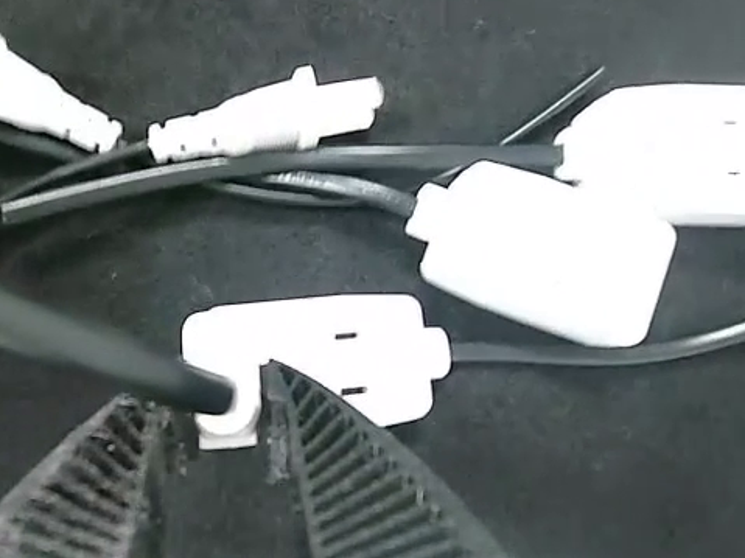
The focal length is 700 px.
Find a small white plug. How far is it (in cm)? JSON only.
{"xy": [291, 114], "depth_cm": 16.1}
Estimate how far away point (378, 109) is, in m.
0.18
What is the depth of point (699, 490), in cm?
17.4
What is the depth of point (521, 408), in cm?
17.4
